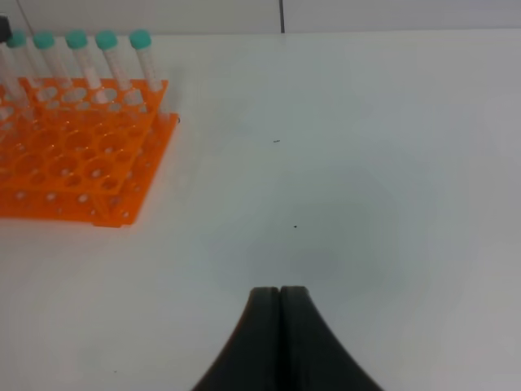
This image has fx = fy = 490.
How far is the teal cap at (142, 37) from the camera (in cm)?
46.7
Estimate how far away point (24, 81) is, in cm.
58.6
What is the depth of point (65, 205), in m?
0.487
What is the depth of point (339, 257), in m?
0.451
